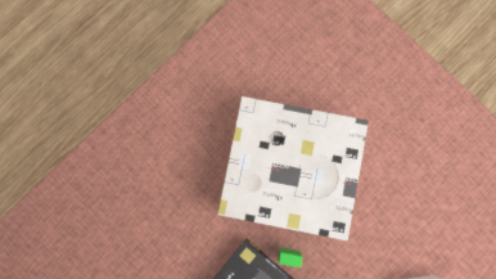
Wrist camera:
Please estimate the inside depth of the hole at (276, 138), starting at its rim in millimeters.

13

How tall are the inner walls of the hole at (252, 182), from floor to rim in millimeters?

4

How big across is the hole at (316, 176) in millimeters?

44

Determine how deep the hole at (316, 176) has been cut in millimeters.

3

